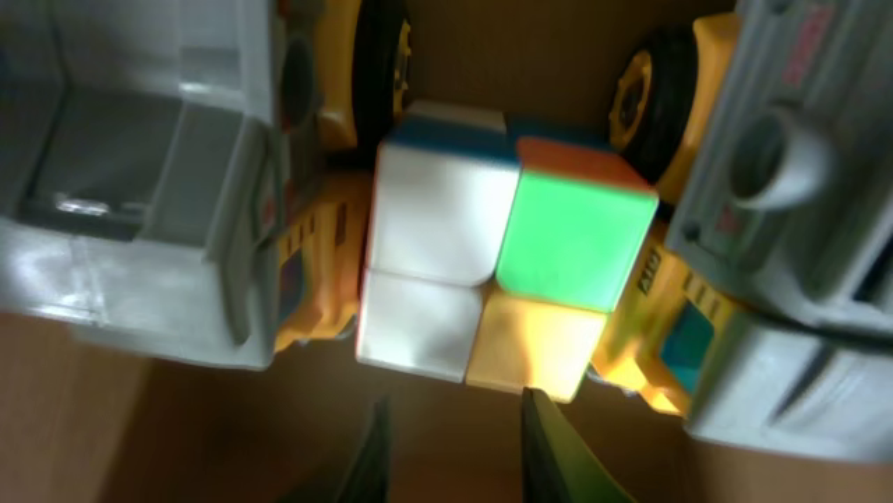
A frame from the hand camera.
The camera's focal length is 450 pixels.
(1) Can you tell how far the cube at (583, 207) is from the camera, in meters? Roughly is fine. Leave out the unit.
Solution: 0.08
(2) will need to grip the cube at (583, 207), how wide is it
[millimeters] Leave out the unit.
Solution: 24
